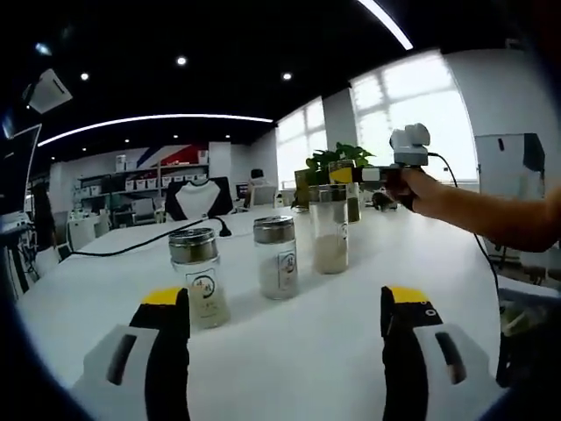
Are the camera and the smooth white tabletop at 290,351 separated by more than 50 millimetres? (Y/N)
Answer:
Y
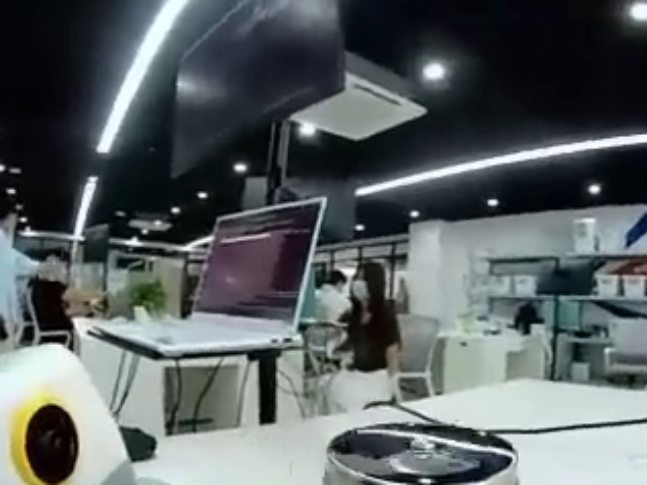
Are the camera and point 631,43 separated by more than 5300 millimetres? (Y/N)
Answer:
N
